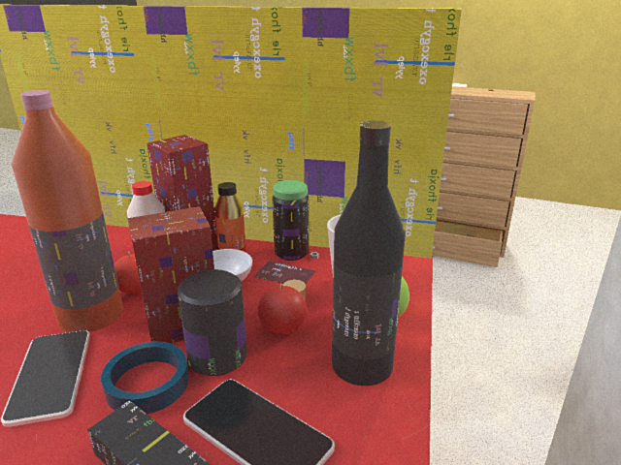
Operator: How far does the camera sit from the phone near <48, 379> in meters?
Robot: about 0.594 m
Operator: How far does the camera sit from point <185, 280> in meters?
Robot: about 0.596 m
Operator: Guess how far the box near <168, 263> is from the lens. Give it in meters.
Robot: about 0.612 m
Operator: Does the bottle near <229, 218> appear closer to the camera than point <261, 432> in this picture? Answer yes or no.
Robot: no
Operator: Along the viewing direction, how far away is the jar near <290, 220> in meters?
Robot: about 0.811 m
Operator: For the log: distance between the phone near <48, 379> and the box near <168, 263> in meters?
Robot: about 0.192 m
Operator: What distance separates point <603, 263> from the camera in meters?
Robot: about 2.182 m
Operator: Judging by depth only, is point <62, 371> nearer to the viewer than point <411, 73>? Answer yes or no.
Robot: yes
